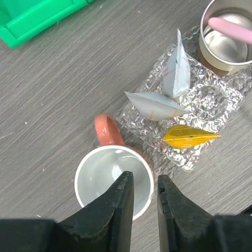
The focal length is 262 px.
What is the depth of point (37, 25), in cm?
33.7
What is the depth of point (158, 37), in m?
0.36
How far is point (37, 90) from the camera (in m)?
0.38
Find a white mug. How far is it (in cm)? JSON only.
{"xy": [98, 175], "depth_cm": 31.3}
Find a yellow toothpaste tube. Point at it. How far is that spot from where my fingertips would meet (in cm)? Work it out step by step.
Where the fingertips would meet: pixel (144, 177), depth ≈ 14.9 cm
Yellow toothpaste tube: pixel (188, 136), depth ≈ 22.2 cm
Ahead = object depth - fingertip depth = 22.2 - 14.9 = 7.3 cm
Right of the fingertips ≈ 3.7 cm
Down from the fingertips ≈ -2.7 cm
Distance = sqrt(ahead^2 + right^2 + down^2) = sqrt(7.3^2 + 3.7^2 + (-2.7)^2) = 8.6 cm
